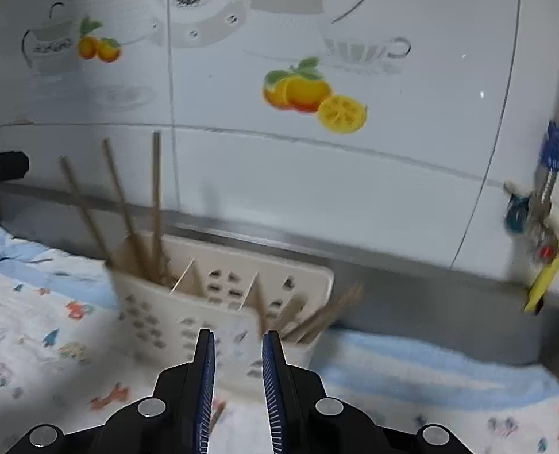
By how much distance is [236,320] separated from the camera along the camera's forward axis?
0.868ft

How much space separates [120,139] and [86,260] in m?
0.18

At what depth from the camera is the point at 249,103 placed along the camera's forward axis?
335mm

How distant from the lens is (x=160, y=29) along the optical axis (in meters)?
0.31

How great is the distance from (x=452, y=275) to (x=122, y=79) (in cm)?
43.0

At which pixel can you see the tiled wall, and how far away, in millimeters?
(436, 184), 332 millimeters

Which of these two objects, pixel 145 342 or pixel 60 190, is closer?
pixel 145 342

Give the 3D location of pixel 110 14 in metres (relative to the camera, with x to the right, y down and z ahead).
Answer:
(-0.175, -0.238, 0.303)

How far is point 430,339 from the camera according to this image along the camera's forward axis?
1.309 ft

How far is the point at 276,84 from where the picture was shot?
1.047 feet

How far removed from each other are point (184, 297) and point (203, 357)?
17.6 cm

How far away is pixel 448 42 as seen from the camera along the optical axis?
25.9cm

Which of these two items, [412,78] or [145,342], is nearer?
[412,78]

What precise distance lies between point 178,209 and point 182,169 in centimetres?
5.6

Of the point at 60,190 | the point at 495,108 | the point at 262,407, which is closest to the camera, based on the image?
the point at 495,108

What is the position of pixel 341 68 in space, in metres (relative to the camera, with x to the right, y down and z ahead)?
(0.060, -0.144, 0.298)

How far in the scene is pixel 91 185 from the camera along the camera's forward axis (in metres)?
0.43

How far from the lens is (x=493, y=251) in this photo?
35.0cm

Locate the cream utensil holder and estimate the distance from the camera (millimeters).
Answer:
[177, 316], 283 millimeters
